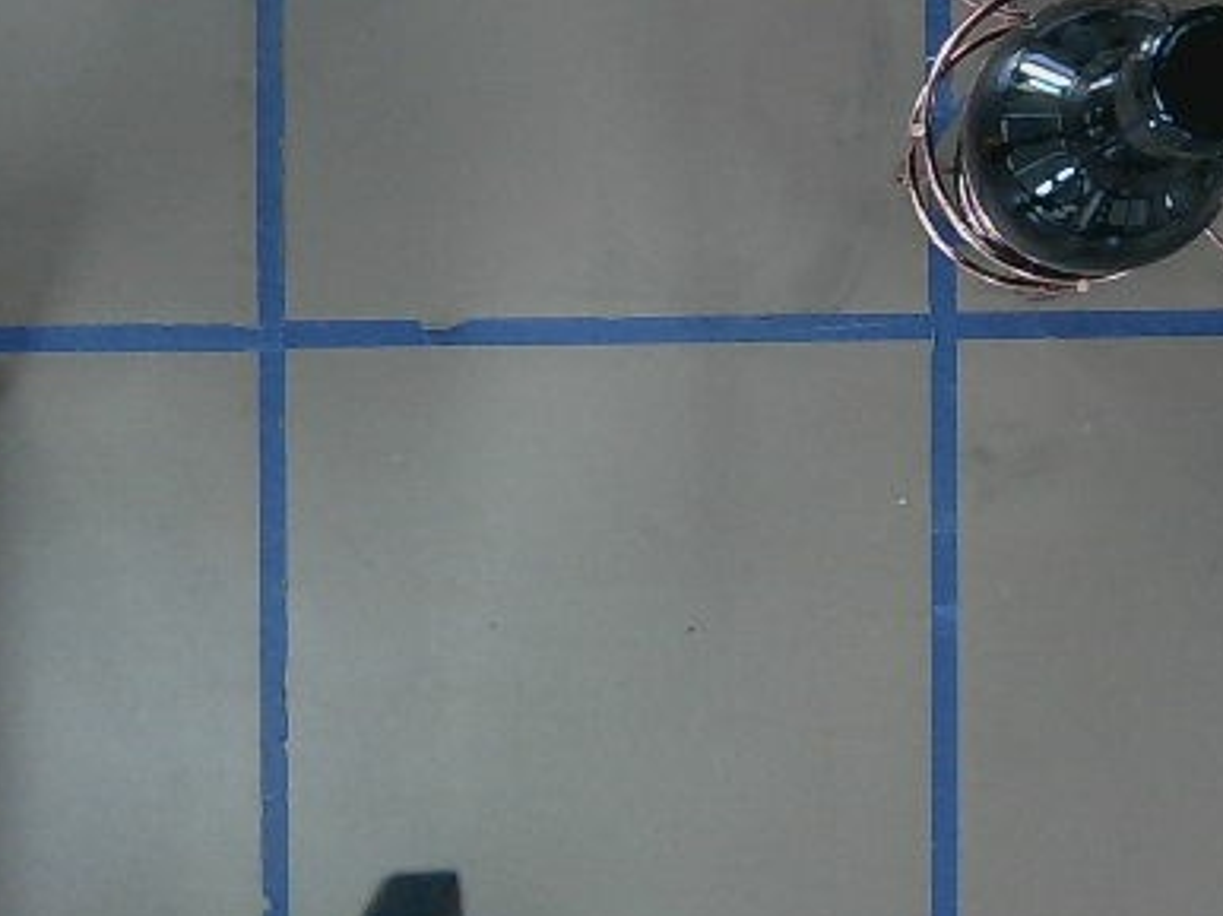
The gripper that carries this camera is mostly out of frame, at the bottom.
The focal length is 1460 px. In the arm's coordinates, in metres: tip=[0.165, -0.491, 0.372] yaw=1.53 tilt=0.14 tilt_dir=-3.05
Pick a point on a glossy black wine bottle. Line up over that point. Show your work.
Glossy black wine bottle: at (1062, 90)
Going straight down, the gripper lands at: (851, 557)
Offset right in the picture ~ 0.050 m
Offset up in the picture ~ 0.129 m
Picture right, in the arm's axes = (cos(yaw), sin(yaw)) = (cos(1.53), sin(1.53)) = (0.041, 0.999)
Picture up, in the arm's axes = (-sin(yaw), cos(yaw)) = (-0.999, 0.041)
Move = offset right * picture right + offset up * picture up = 0.050 * (0.041, 0.999) + 0.129 * (-0.999, 0.041) = (-0.127, 0.055) m
Goal = tip + move = (0.165, -0.491) + (-0.127, 0.055) = (0.038, -0.436) m
Distance to move = sqrt((-0.127)**2 + 0.055**2) = 0.138 m
Already lined up (within 0.02 m)? 0.138 >= 0.02, so no
